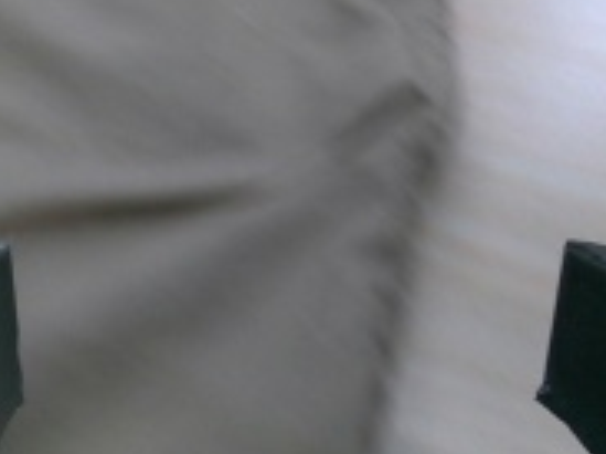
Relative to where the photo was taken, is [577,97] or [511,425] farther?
[577,97]

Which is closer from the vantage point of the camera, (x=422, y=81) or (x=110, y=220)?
(x=110, y=220)

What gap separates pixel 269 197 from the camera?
16.4 centimetres

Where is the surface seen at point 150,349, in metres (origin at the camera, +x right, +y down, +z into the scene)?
(-0.030, 0.024, 0.140)

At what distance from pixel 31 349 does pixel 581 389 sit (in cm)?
9.7

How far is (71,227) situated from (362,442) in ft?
0.249

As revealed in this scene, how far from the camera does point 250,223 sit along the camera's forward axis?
0.521 feet

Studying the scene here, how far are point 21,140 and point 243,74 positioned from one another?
58 mm

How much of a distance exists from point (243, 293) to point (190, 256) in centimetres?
1.4

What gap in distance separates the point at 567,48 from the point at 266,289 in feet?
0.360

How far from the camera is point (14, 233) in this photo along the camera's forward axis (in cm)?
15.1

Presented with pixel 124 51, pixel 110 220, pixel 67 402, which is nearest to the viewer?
pixel 67 402

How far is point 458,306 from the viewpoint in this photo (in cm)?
15.3

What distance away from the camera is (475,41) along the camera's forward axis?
7.81 inches

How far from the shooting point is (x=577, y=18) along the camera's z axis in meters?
0.207

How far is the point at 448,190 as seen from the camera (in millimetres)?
169

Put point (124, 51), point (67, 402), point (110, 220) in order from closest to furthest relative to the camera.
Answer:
point (67, 402) → point (110, 220) → point (124, 51)

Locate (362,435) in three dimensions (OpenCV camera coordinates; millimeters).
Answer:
(11, 39, 136)

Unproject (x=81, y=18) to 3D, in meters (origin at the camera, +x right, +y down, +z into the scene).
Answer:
(-0.060, -0.057, 0.190)

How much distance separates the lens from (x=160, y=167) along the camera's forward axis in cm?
16.5

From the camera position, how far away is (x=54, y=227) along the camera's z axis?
0.503ft

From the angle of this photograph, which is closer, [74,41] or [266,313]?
[266,313]
